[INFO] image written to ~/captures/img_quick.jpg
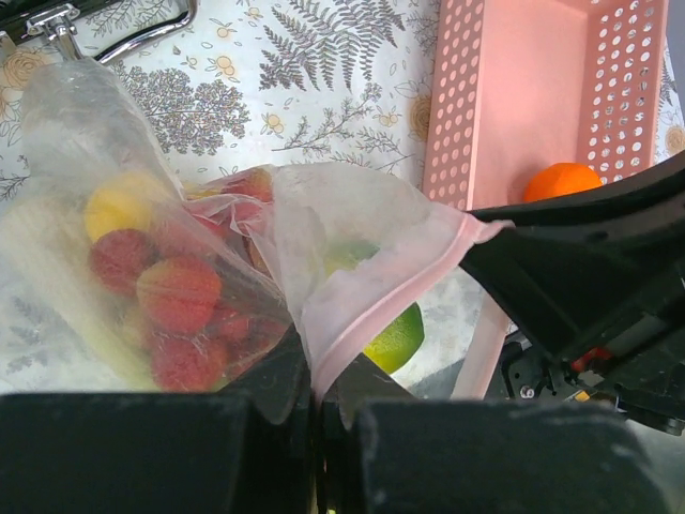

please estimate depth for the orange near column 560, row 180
The depth is 44.5 cm.

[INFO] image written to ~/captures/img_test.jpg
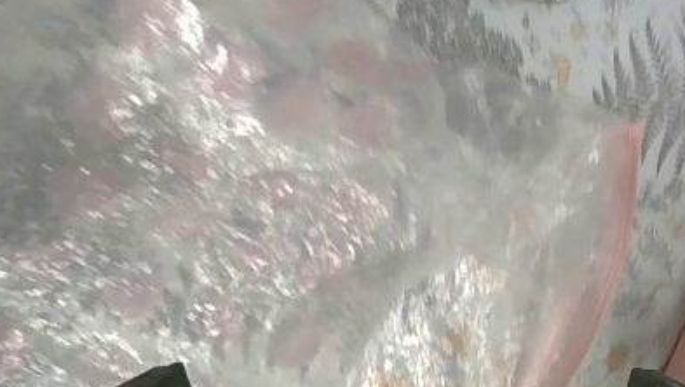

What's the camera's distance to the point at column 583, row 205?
45.7 cm from the camera.

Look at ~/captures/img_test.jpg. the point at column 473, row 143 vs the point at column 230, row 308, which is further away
I'd go with the point at column 473, row 143.

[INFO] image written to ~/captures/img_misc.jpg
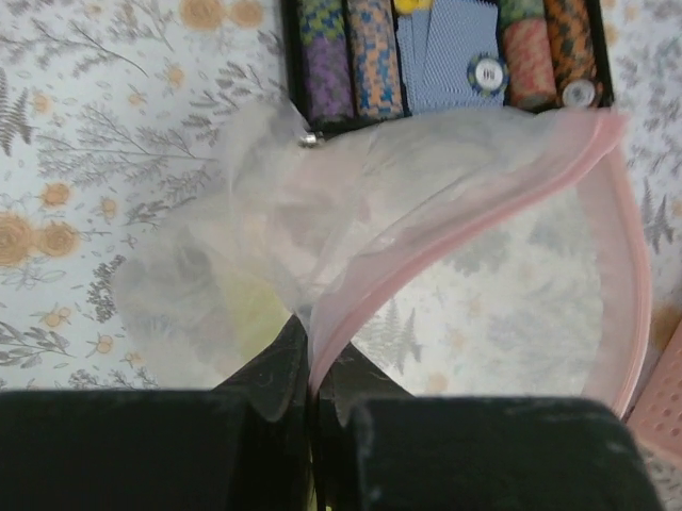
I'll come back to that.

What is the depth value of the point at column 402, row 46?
About 41.1 cm from the camera.

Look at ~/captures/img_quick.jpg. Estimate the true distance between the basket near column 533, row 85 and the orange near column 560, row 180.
Best guess: 11.8 cm.

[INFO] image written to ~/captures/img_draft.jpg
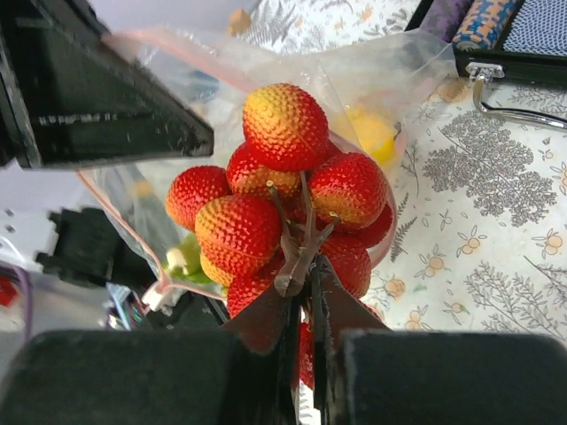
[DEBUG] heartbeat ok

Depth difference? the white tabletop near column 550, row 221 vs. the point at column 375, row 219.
Close to 13.2 cm.

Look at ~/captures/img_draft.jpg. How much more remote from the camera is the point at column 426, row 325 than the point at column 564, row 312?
5.3 cm more distance.

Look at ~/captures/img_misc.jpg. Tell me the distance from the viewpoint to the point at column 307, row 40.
The depth is 38.2 cm.

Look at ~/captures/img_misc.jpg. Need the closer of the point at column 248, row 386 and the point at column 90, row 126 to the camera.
It's the point at column 248, row 386.

